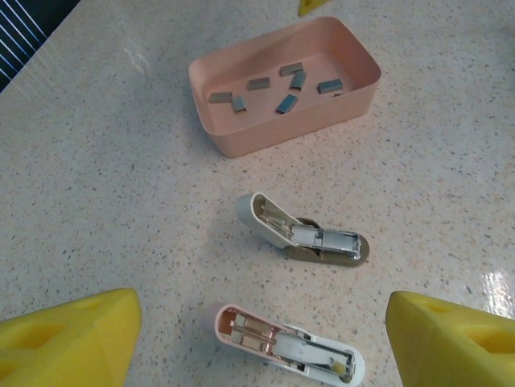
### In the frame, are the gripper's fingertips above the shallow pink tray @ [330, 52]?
No.

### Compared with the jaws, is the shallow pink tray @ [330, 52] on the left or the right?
I'd say right.

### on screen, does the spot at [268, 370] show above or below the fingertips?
The spot at [268, 370] appears below the fingertips in the image.

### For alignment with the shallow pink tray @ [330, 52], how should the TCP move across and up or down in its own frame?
Move 81 mm to the right and 52 mm up.

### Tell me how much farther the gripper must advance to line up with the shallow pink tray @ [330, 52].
That'd be 351 mm.

